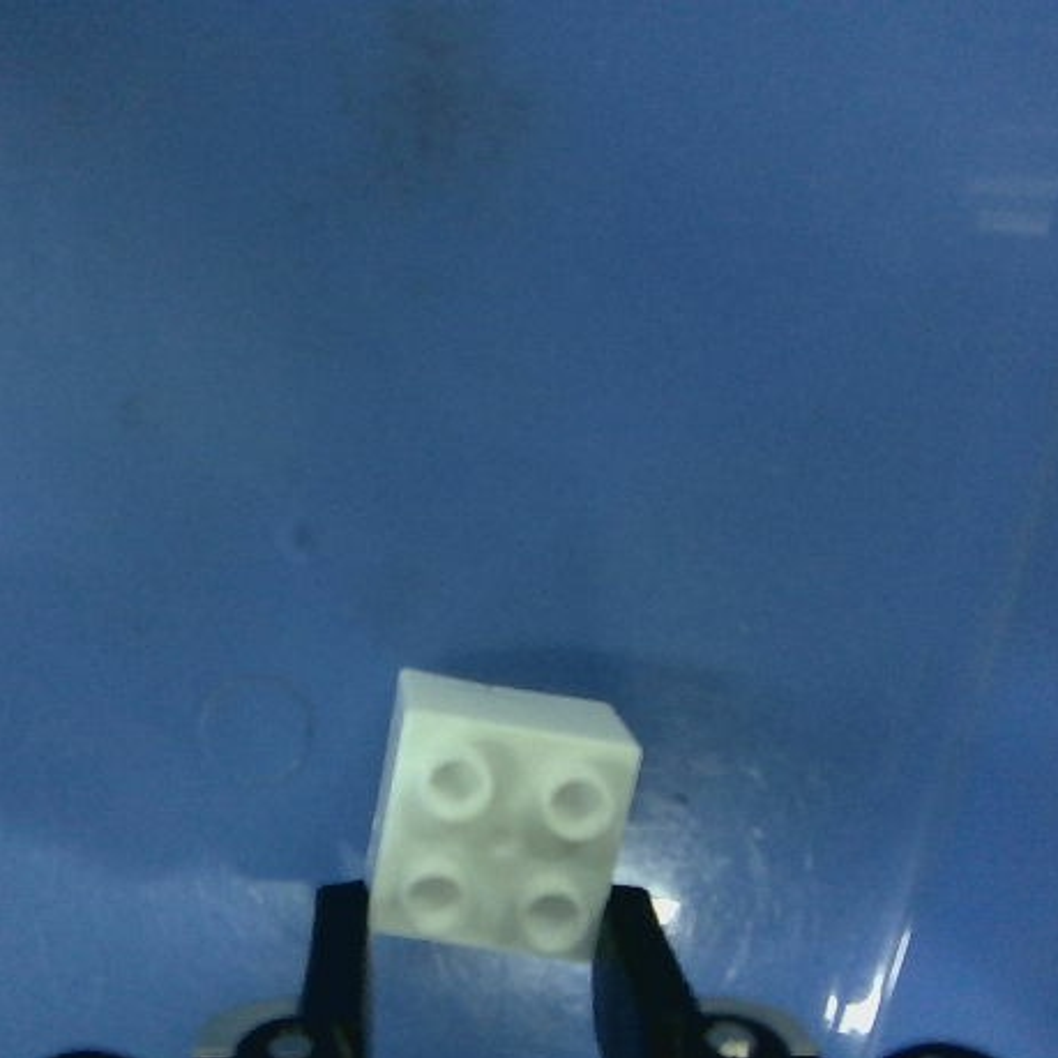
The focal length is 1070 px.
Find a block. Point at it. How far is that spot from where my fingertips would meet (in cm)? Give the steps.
Where the fingertips would meet: at (491, 940), depth ≈ 16.0 cm
Block: at (508, 784), depth ≈ 14.2 cm
Forward = object depth - fingertip depth = 14.2 - 16.0 = -1.8 cm
Right of the fingertips ≈ 0.1 cm
Down from the fingertips ≈ -2.7 cm
Distance = √(forward² + right² + down²) = √((-1.8)² + 0.1² + (-2.7)²) = 3.2 cm
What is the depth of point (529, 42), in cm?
15.2
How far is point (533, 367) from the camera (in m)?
0.16
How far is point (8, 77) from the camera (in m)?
0.15
